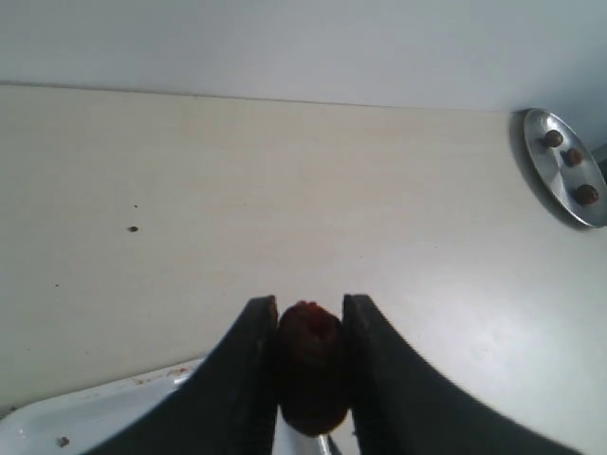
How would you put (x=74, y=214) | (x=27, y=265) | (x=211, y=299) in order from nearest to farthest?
1. (x=27, y=265)
2. (x=74, y=214)
3. (x=211, y=299)

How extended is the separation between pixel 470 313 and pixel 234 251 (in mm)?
263

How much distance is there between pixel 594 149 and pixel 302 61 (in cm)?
112.5

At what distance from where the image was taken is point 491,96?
2.078 ft

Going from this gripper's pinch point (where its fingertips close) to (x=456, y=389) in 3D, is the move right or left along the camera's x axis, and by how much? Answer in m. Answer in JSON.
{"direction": "right", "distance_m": 0.023}

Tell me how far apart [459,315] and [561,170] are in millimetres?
396

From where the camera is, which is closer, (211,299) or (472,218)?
(211,299)

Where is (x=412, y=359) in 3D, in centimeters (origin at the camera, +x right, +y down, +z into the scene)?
(2.0, 2.7, 8.4)

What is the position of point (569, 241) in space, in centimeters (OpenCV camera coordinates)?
(36.9, 4.8, 65.0)

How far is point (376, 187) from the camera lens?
47.5 centimetres

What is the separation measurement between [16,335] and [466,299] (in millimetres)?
393

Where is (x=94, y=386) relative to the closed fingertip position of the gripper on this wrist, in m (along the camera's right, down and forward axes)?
(-0.118, 0.069, 0.145)

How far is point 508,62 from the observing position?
553 mm

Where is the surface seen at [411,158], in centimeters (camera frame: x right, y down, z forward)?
(12.4, -5.4, 53.1)

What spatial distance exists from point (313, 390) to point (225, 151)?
11.88 inches

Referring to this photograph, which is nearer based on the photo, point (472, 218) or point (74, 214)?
point (74, 214)

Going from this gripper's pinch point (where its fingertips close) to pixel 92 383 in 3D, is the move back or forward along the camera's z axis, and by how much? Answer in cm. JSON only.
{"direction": "forward", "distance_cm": 14.5}

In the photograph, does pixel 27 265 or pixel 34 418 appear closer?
pixel 34 418

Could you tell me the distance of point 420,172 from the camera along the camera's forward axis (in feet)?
1.731

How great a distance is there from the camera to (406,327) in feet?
1.369

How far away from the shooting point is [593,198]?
0.710m

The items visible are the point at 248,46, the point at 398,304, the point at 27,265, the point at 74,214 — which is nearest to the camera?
the point at 27,265

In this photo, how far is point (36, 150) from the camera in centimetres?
30.3

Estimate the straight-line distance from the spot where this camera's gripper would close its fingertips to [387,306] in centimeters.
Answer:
31.0

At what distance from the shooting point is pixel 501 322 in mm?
494

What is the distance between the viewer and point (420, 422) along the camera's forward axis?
0.065 m

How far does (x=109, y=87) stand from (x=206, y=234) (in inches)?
5.16
